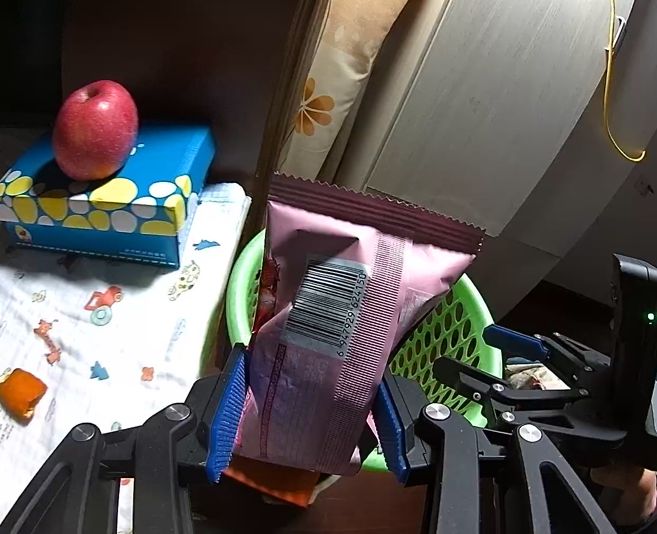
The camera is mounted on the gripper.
front-most of the spot at pixel [166, 58], the spot at pixel [499, 394] - the spot at pixel [499, 394]
straight-line distance the spot at pixel [166, 58] to the spot at pixel [64, 270] - 25.1 cm
measured depth of the spot at pixel [64, 270] - 24.7 cm
the spot at pixel [391, 224] depth - 10.6 cm
depth reading for the spot at pixel [494, 38] - 40.1 cm
sensor-to-spot at pixel [79, 74] distance - 25.7 cm
the spot at pixel [242, 310] z distance from camera - 22.9 cm
